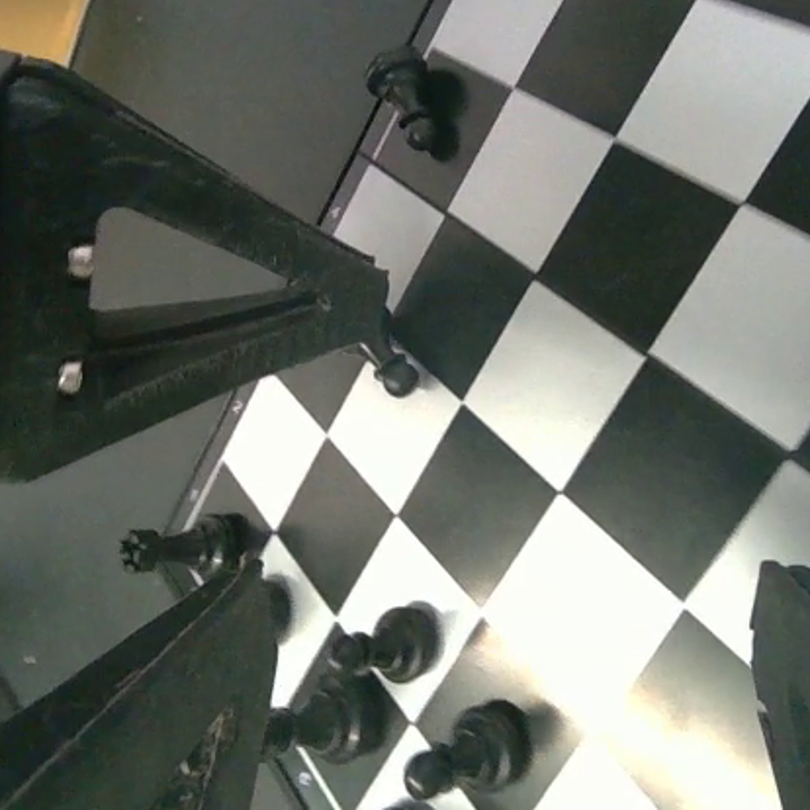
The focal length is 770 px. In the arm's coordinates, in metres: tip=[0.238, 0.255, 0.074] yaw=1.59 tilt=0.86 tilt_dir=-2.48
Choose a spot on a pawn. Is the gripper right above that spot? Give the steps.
Pawn: pixel (488, 756)
Going straight down, the gripper lands at: (673, 575)
Gap right in the image: about -0.036 m
Gap up in the image: about -0.035 m
Image right, in the arm's axes = (cos(yaw), sin(yaw)) = (cos(1.59), sin(1.59)) = (-0.019, 1.000)
Image up, in the arm's axes = (-sin(yaw), cos(yaw)) = (-1.000, -0.019)
Move = gap right * image right + gap up * image up = -0.036 * (-0.019, 1.000) + (-0.035) * (-1.000, -0.019) = (0.036, -0.035) m
Target = tip + move = (0.238, 0.255) + (0.036, -0.035) = (0.274, 0.220) m
Length of the move = sqrt(0.036^2 + (-0.035)^2) = 0.050 m
Lined up (within 0.02 m)? 0.050 >= 0.02, so no
